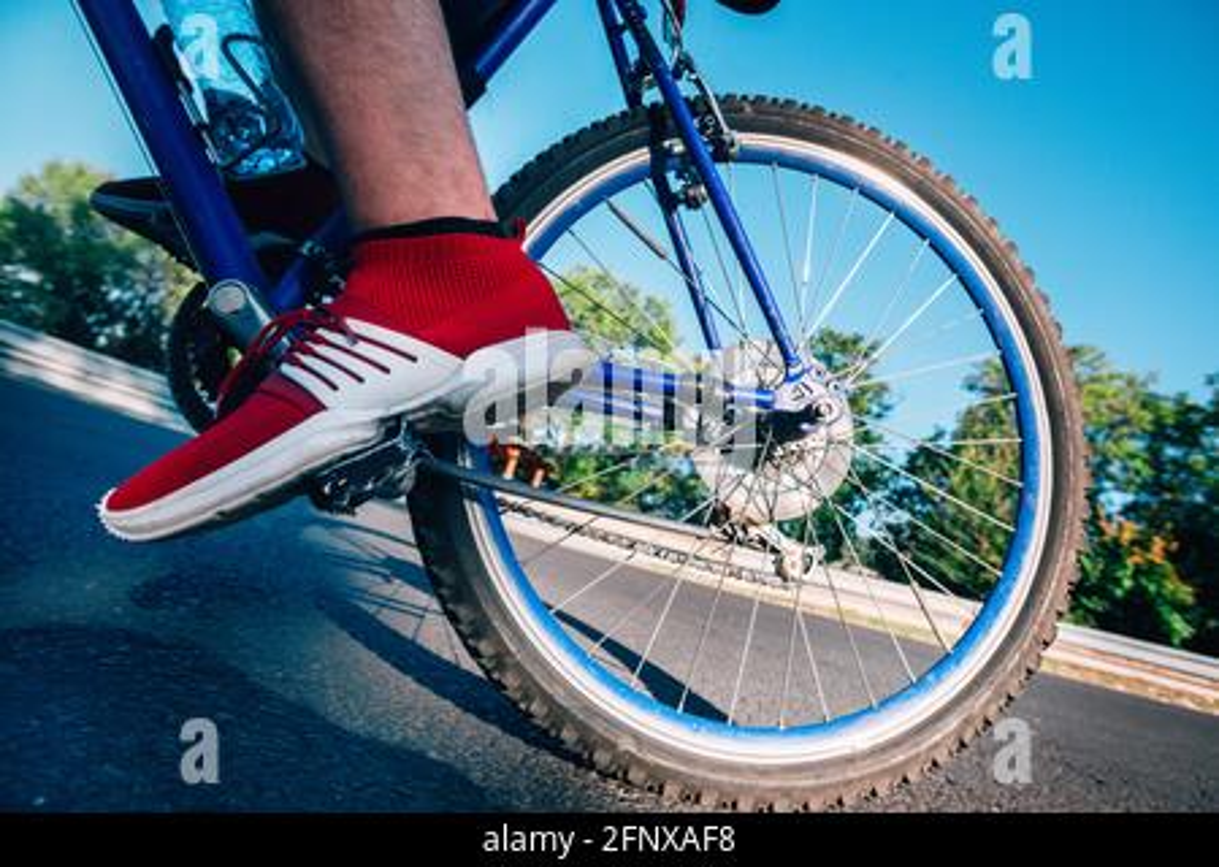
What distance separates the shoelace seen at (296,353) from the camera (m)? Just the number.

0.450

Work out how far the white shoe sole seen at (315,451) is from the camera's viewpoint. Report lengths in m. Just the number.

0.422

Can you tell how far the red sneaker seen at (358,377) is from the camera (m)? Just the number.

0.429

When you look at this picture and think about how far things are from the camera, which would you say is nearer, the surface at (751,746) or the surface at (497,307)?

surface at (497,307)

